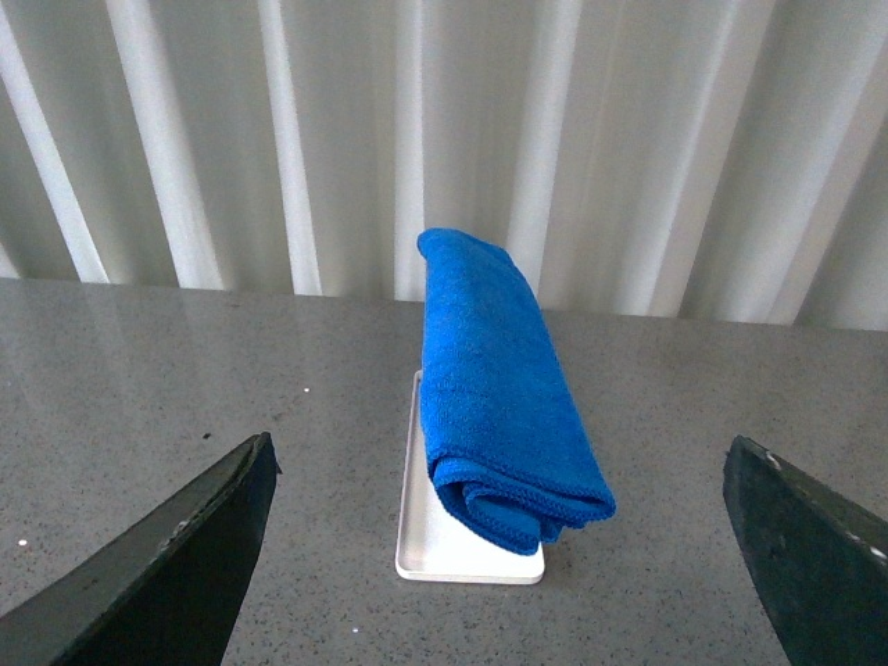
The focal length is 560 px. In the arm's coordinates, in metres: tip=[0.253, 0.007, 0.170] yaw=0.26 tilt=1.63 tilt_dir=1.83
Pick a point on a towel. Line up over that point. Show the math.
Towel: pixel (494, 382)
Going straight down, the gripper lands: below the picture
Gap right in the picture ~ 0.027 m
Gap up in the picture ~ 0.223 m
Picture right, in the arm's axes = (cos(yaw), sin(yaw)) = (cos(0.26), sin(0.26)) = (0.966, 0.257)
Picture up, in the arm's axes = (-sin(yaw), cos(yaw)) = (-0.257, 0.966)
Move = gap right * picture right + gap up * picture up = 0.027 * (0.966, 0.257) + 0.223 * (-0.257, 0.966) = (-0.031, 0.222) m
New position = tip + move = (0.253, 0.007) + (-0.031, 0.222) = (0.222, 0.229) m
Length of the move = sqrt((-0.031)**2 + 0.222**2) = 0.224 m
Lined up to begin with (within 0.02 m)? 0.224 >= 0.02, so no
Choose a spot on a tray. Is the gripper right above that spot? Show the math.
Tray: pixel (425, 554)
Going straight down, the gripper lands: below the picture
Gap right in the picture ~ -0.014 m
Gap up in the picture ~ 0.212 m
Picture right, in the arm's axes = (cos(yaw), sin(yaw)) = (cos(0.26), sin(0.26)) = (0.966, 0.257)
Picture up, in the arm's axes = (-sin(yaw), cos(yaw)) = (-0.257, 0.966)
Move = gap right * picture right + gap up * picture up = -0.014 * (0.966, 0.257) + 0.212 * (-0.257, 0.966) = (-0.068, 0.201) m
New position = tip + move = (0.253, 0.007) + (-0.068, 0.201) = (0.185, 0.208) m
Length of the move = sqrt((-0.068)**2 + 0.201**2) = 0.212 m
Lined up (within 0.02 m)? 0.212 >= 0.02, so no
